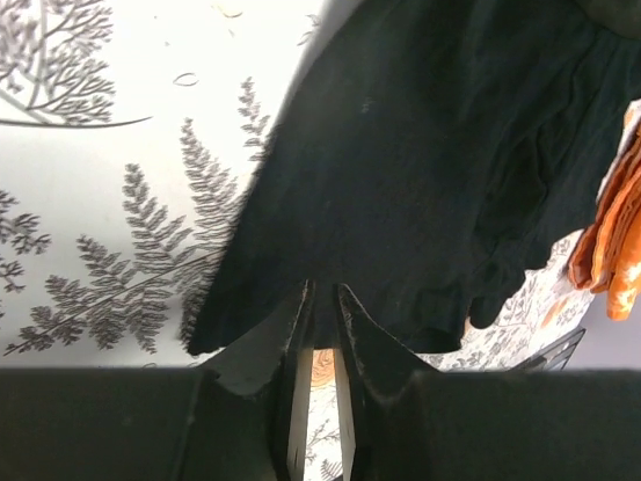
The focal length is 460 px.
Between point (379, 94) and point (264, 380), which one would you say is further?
point (379, 94)

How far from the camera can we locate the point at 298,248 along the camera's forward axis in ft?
0.527

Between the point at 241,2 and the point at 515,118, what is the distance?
0.157m

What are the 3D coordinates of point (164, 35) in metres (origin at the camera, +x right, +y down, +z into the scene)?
(-0.035, -0.046, 0.101)

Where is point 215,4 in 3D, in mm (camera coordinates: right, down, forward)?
(-25, -55, 105)

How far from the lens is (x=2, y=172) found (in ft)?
0.302

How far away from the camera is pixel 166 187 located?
0.388 ft

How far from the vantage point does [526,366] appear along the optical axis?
0.568m

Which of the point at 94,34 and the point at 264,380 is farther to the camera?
the point at 94,34

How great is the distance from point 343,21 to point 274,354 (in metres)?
0.099

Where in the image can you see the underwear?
(427, 152)

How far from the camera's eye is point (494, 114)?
199 mm

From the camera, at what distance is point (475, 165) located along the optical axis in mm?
209

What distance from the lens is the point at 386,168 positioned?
17.1cm

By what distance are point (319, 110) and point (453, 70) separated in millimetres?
56

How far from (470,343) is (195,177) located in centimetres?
30.1

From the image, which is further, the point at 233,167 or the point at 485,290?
the point at 485,290

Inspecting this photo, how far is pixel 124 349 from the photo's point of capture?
5.24 inches
